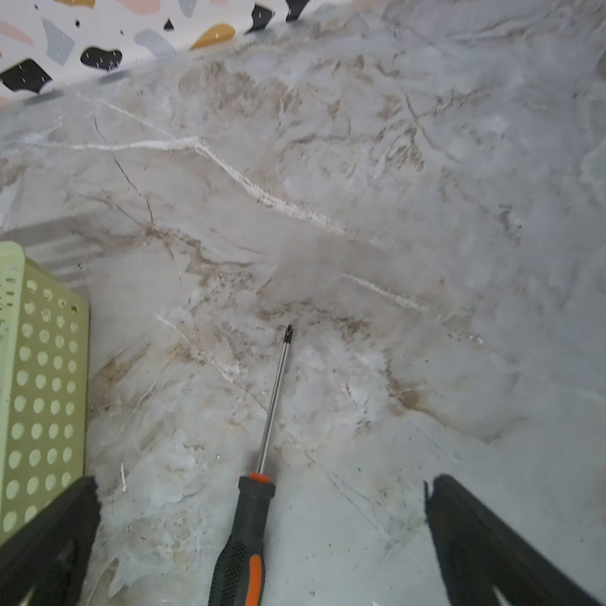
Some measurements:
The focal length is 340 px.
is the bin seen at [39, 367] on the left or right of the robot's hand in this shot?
left

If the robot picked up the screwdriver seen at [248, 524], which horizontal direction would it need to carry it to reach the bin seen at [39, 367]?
left

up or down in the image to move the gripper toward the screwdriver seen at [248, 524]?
down

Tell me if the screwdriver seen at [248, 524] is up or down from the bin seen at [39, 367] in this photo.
down

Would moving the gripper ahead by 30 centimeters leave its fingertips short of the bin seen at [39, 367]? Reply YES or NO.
NO

